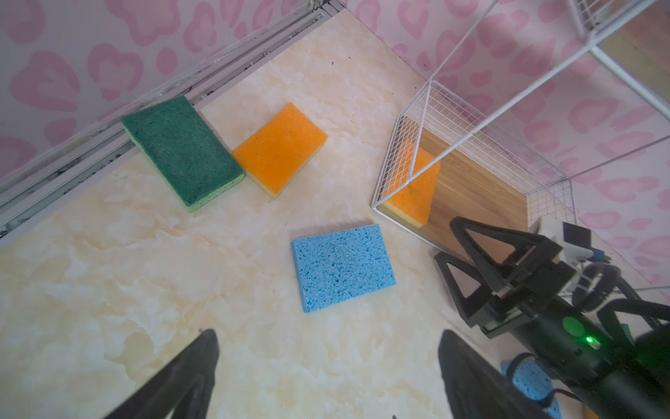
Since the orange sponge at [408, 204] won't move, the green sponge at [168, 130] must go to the right in the image to meet it.
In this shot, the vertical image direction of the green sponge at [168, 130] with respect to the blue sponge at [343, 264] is up.
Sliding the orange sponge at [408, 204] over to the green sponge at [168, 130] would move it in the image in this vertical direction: up.
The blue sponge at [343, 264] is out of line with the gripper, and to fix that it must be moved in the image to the left.
